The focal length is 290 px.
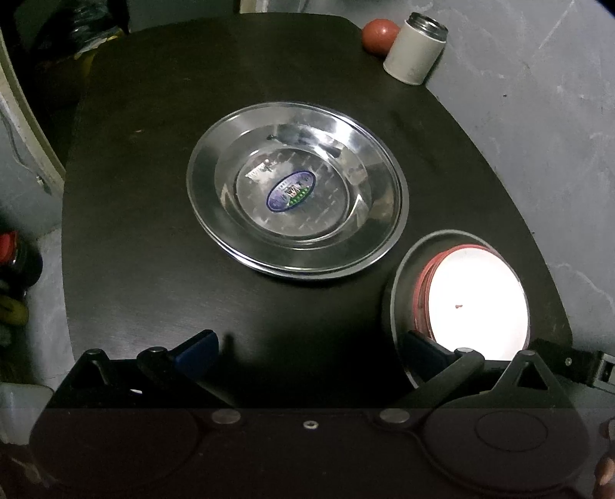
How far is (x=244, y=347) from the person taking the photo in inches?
7.10

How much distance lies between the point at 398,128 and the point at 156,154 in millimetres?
263

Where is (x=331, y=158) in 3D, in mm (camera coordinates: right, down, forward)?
(16, -90, 241)

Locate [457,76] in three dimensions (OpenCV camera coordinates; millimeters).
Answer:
(211, -270, 314)

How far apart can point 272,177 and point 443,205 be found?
172 millimetres

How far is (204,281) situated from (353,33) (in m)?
0.503

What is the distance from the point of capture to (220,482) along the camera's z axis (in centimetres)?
3.8

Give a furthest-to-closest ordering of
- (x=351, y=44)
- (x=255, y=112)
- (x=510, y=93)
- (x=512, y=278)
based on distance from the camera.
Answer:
(x=351, y=44), (x=510, y=93), (x=255, y=112), (x=512, y=278)

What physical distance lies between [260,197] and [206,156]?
5.3cm

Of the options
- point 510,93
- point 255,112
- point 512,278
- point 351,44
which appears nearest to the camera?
point 512,278

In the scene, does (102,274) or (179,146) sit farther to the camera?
(179,146)

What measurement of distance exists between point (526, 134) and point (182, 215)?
0.393 meters

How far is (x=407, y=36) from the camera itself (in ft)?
0.955

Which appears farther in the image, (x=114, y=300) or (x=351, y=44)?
(x=351, y=44)

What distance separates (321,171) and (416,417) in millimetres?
213

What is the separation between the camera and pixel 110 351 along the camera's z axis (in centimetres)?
15.6

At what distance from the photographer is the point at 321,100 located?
291mm

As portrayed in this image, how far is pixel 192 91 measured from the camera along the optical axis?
0.852ft

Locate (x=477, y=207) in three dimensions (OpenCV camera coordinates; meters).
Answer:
(0.186, -0.061, 0.282)

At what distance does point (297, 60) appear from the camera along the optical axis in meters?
0.319

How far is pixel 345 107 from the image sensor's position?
0.969ft

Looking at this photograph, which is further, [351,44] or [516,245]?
[351,44]

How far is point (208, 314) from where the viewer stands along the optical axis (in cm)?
18.3
